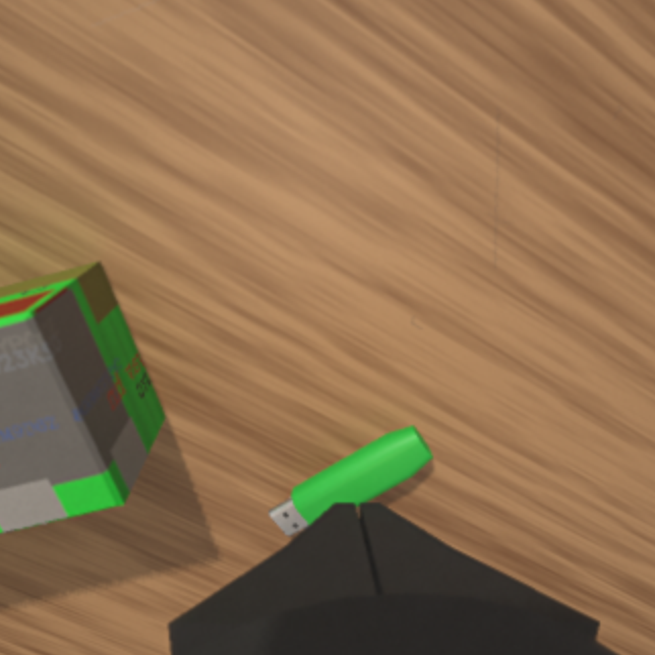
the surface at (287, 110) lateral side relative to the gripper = left
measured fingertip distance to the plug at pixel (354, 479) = 1.1 cm
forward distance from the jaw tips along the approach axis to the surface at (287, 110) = 0.7 cm
